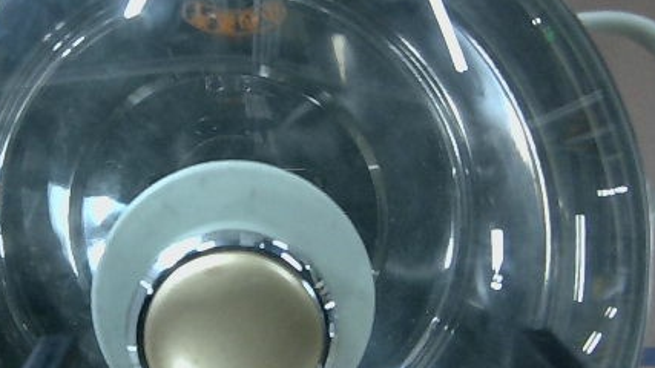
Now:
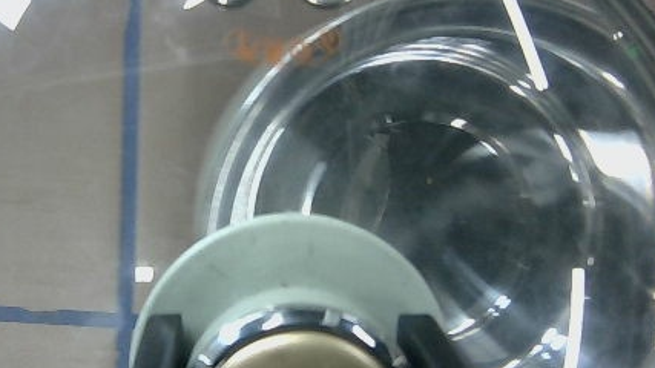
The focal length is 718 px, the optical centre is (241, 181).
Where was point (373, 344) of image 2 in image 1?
moved
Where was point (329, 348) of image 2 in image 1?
moved
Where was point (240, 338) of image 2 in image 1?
moved
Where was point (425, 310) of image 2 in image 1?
moved
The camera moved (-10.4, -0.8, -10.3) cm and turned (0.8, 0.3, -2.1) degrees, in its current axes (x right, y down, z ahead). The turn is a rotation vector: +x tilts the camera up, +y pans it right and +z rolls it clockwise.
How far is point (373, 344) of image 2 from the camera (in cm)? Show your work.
Match in image 1: it moved, so can't triangulate
Estimated depth ≈ 13.1 cm
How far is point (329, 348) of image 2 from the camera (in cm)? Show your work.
Match in image 1: it moved, so can't triangulate
Estimated depth ≈ 12.9 cm
